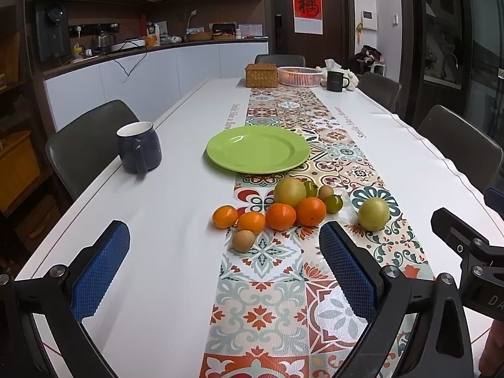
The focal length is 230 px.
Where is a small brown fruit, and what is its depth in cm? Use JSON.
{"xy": [243, 240], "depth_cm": 26.3}
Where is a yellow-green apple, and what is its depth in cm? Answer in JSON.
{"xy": [289, 191], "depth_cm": 31.2}
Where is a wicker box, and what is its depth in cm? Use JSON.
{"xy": [261, 75], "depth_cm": 106.2}
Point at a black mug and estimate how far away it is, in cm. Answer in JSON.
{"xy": [337, 81], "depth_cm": 98.1}
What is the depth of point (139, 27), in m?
2.06
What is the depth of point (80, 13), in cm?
120.1
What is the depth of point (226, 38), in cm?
202.9
